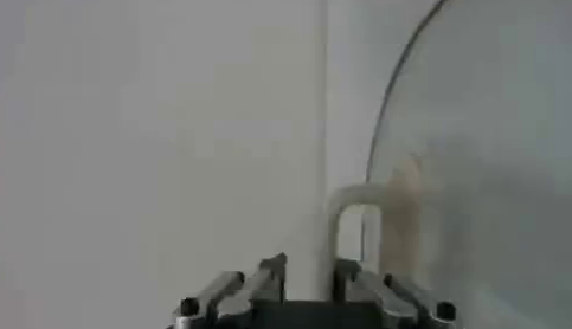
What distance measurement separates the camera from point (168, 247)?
507 mm

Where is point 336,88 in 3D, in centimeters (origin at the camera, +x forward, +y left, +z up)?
(44.6, -5.8, 8.7)

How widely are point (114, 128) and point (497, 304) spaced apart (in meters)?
0.44

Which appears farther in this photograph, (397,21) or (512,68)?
(397,21)

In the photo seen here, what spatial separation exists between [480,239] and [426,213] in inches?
2.19

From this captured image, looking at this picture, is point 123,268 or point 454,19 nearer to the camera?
point 454,19

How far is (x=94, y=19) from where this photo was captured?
45.2 centimetres

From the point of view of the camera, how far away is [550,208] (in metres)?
0.16

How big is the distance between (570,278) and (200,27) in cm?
43.6

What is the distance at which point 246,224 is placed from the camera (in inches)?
20.33

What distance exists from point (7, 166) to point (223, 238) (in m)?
0.27

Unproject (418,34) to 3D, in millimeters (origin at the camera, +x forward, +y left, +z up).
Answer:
(256, -87, 85)

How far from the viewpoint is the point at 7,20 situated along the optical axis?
1.444ft

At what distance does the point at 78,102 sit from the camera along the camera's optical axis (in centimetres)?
46.5

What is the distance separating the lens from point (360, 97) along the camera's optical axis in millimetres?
373

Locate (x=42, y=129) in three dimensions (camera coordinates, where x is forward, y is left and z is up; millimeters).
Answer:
(464, 291, 42)

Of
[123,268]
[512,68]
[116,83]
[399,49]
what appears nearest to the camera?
[512,68]

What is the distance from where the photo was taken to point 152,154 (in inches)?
19.12

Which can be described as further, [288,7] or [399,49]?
[288,7]

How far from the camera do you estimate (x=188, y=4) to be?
46.3 cm

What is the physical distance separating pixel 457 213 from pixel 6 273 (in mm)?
532

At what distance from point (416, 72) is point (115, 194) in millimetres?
389

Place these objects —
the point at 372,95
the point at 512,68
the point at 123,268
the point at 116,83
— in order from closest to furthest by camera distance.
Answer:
the point at 512,68 < the point at 372,95 < the point at 116,83 < the point at 123,268
